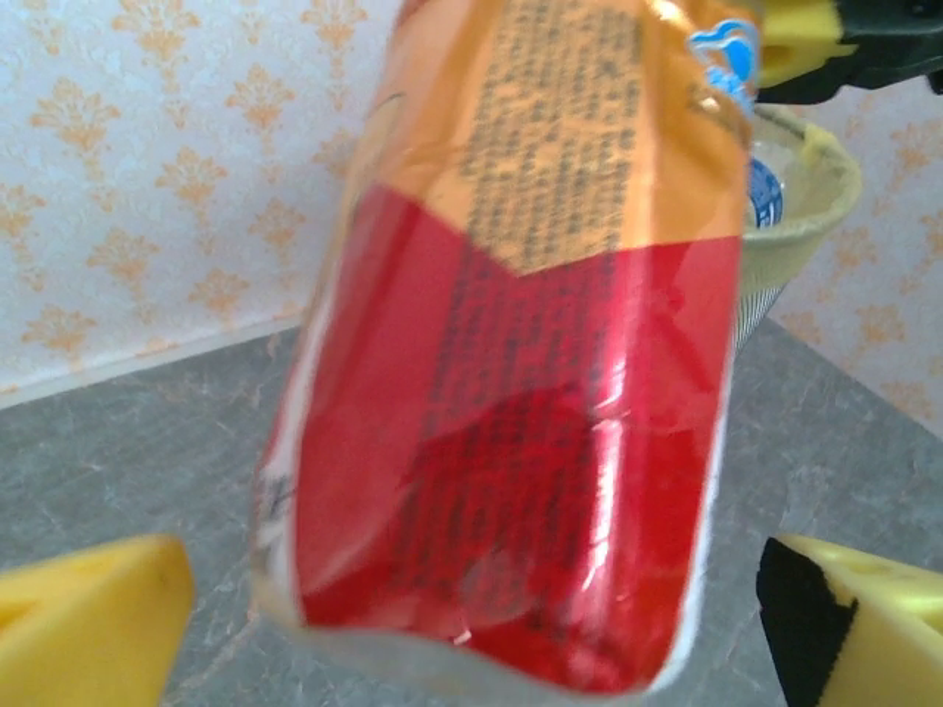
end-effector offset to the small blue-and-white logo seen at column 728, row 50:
3.5 cm right, then 7.5 cm up, then 2.0 cm forward
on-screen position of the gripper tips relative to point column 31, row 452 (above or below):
below
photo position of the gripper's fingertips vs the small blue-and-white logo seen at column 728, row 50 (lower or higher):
lower
